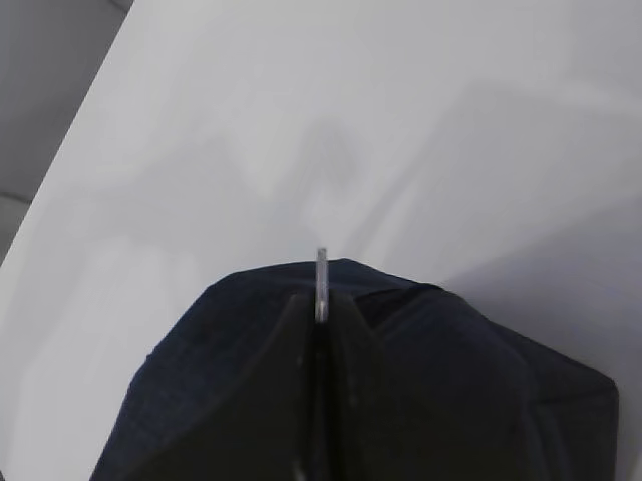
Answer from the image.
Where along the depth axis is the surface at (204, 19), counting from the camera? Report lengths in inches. The camera is 22.7 inches from the surface at (204, 19).
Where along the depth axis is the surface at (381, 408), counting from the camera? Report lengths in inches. The camera is 2.8 inches from the surface at (381, 408).
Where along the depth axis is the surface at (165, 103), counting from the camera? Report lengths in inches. The camera is 22.6 inches from the surface at (165, 103).
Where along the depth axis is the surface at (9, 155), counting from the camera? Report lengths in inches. The camera is 35.1 inches from the surface at (9, 155).
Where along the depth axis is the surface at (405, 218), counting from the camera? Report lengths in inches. The camera is 13.6 inches from the surface at (405, 218).
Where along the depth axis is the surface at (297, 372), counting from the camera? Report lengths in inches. The camera is 3.2 inches from the surface at (297, 372).
